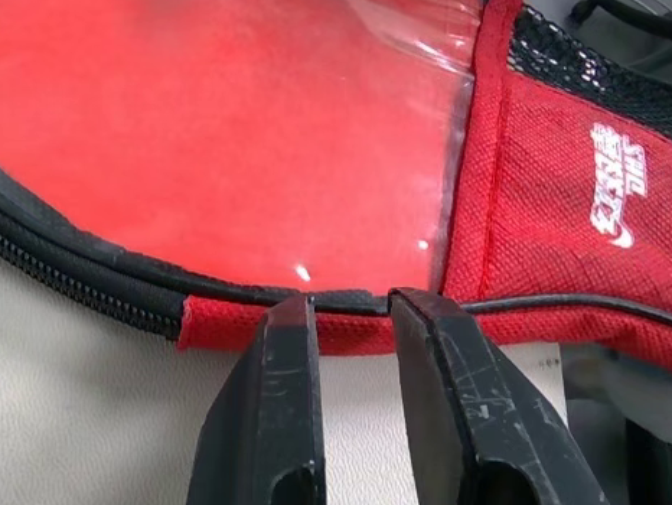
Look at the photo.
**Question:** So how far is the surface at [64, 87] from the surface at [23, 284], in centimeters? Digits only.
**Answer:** 4.9

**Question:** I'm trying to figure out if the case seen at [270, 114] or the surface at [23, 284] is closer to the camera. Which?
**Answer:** surface at [23, 284]

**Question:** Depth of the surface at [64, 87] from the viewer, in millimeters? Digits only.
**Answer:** 132

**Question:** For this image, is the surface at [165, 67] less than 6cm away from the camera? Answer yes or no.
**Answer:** No

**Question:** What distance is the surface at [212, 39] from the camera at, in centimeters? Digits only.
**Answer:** 15.6

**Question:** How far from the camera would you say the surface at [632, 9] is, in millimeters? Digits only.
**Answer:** 1287

